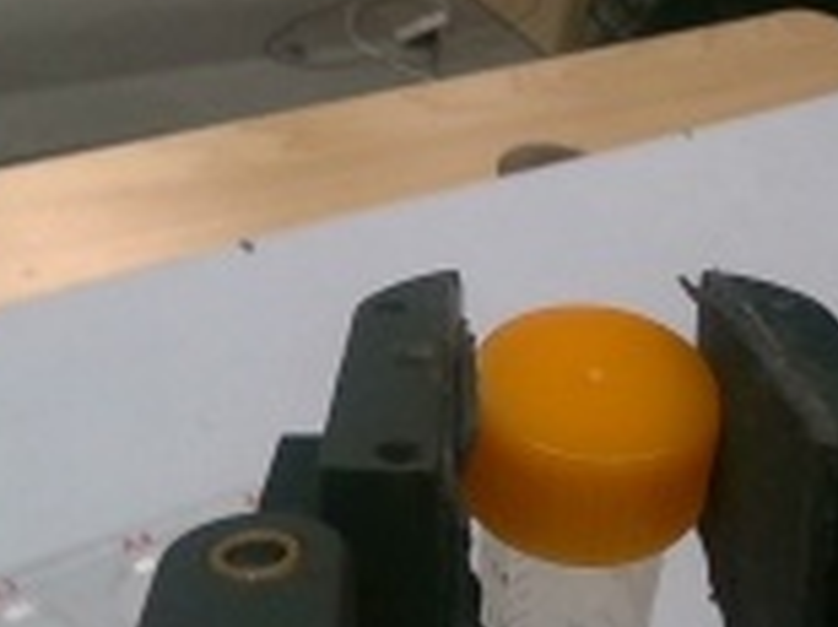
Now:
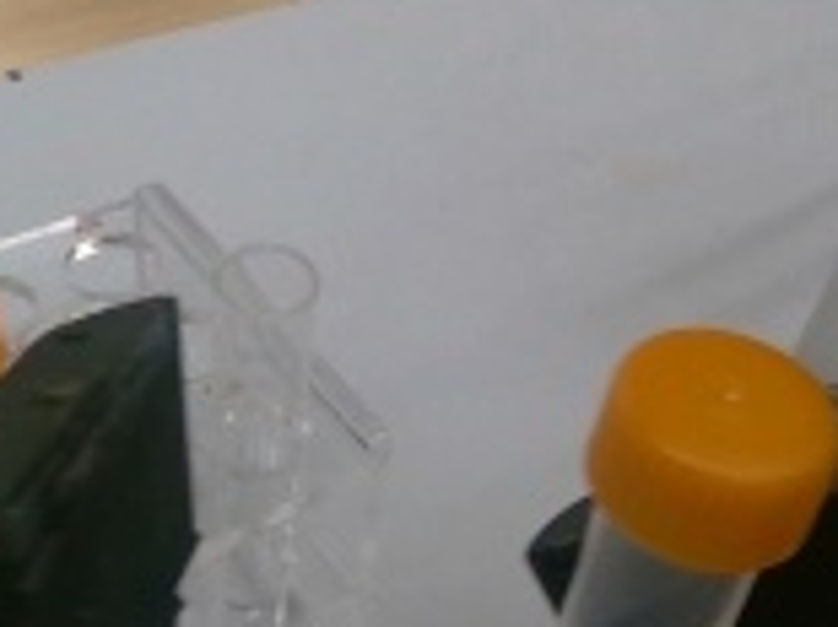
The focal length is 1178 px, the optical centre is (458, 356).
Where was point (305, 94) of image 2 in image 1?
[518, 274]
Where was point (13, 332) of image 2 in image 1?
hidden
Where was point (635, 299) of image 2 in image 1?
out of view
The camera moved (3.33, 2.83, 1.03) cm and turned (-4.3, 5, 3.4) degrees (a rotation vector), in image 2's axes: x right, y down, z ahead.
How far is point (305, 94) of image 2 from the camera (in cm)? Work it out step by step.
In image 1: (518, 274)
Lens distortion: small
With the camera's turn undone = (518, 274) rotated by (4.3, -5, -3.4) degrees = (408, 184)
Disparity in x = 408 − 305 = 103 px
Pixels from centre = 408 − 458 = -50 px
Depth = (focal length × move right − pixels from centre × move ahead) ÷ disparity = (1178 × 3.33 − (-50) × 1.03) ÷ 103 = (3922.74 − (-51.5)) ÷ 103 = 3974.24 ÷ 103 = 38.6 cm
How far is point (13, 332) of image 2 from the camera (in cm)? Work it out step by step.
In image 1: hidden, so can't triangulate
Depth by eye ≈ 20.1 cm
